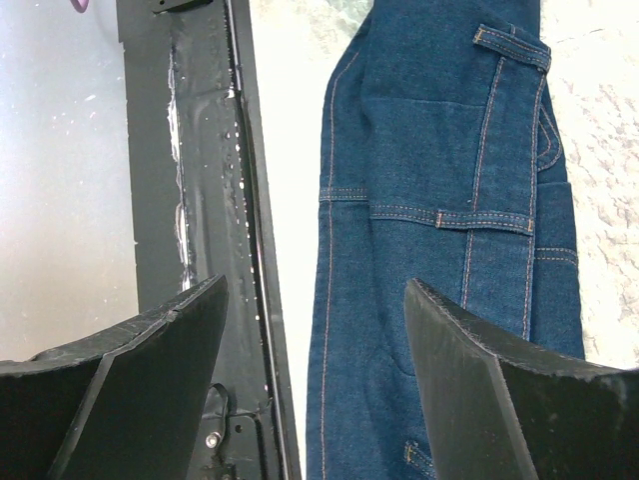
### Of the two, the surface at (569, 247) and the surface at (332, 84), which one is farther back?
The surface at (332, 84).

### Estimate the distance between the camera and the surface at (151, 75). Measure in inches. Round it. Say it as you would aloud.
Sixteen inches.

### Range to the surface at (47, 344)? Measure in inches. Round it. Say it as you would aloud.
Fifteen inches.

